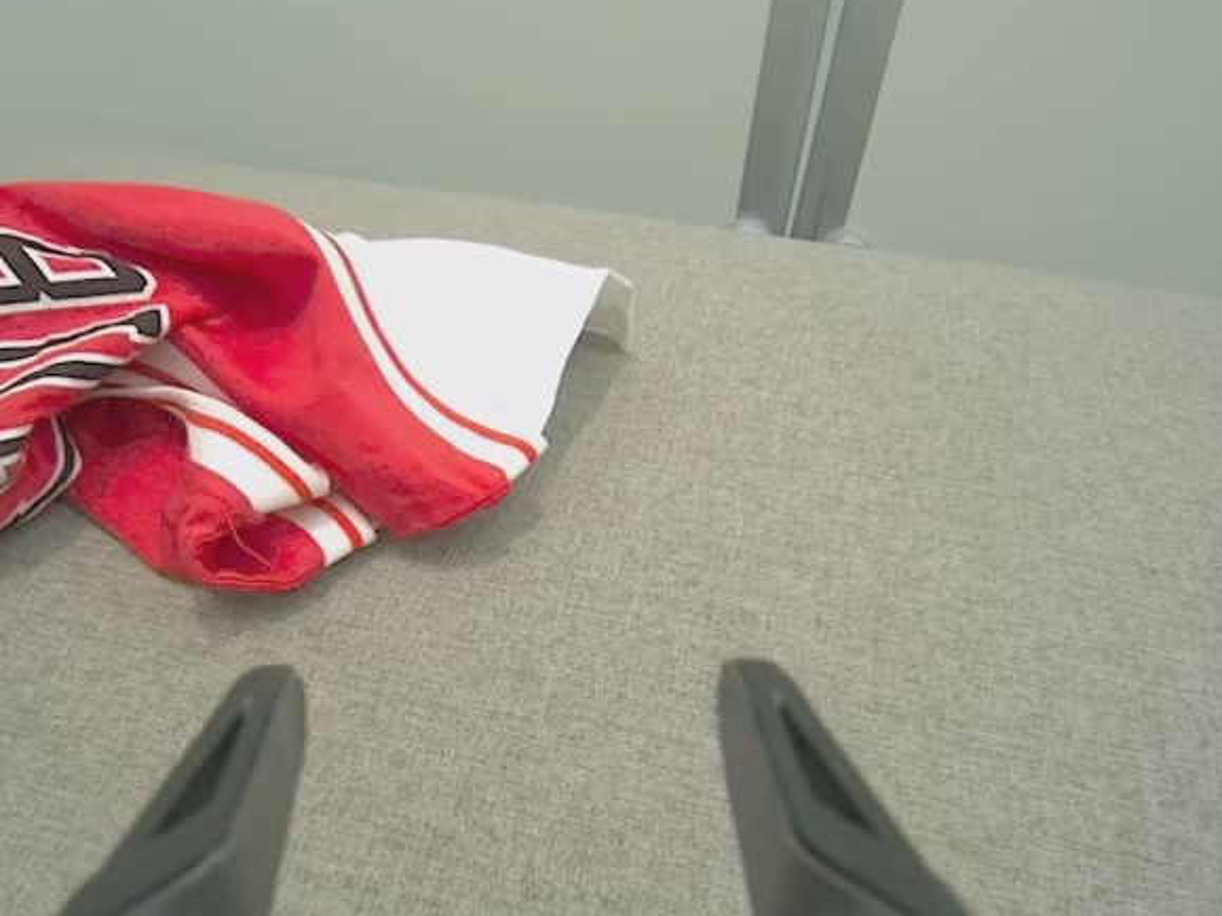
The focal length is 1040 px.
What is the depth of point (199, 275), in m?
0.288
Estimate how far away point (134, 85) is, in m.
0.781
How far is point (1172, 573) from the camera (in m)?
0.279
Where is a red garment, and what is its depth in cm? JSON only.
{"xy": [195, 364], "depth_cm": 27.6}
